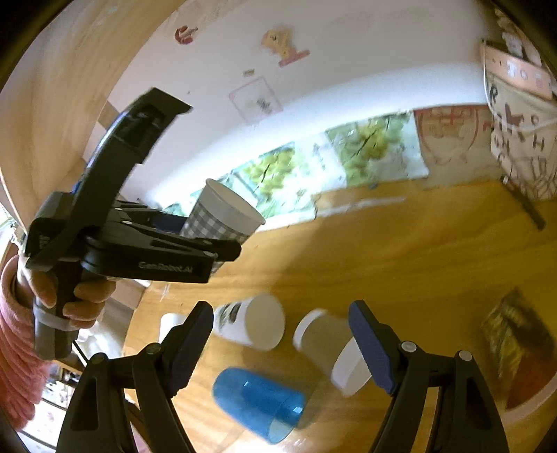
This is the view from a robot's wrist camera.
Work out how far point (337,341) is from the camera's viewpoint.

17.5 centimetres

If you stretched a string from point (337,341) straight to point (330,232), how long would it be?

19.2 centimetres

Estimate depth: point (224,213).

17.5 centimetres

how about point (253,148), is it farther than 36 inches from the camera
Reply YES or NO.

NO

